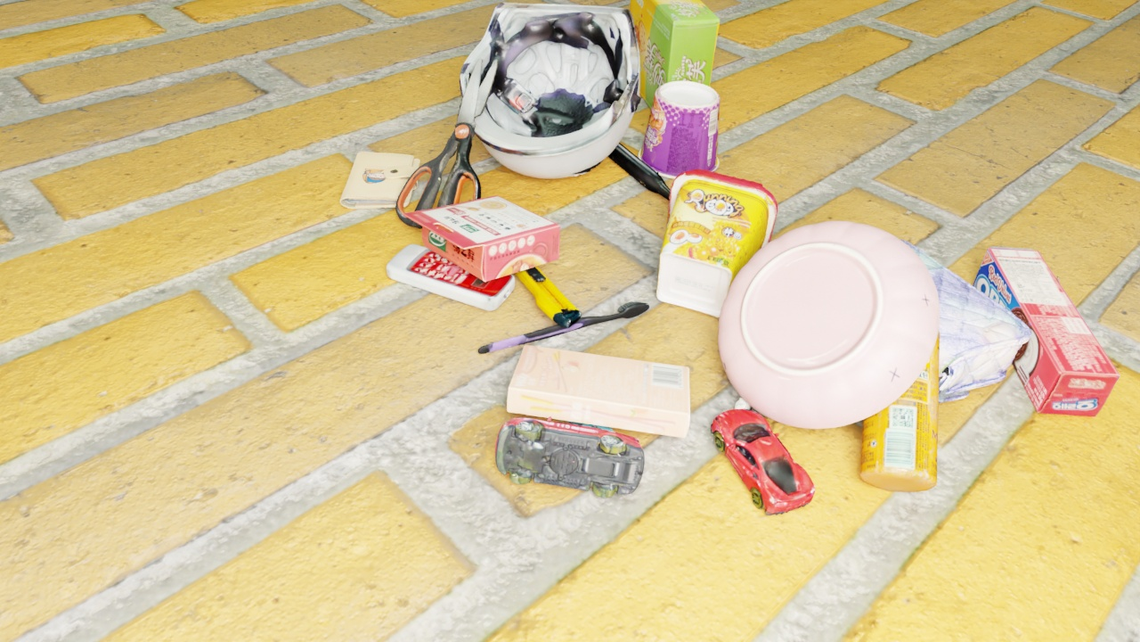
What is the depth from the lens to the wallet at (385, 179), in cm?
101.7
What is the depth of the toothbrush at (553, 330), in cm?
81.9
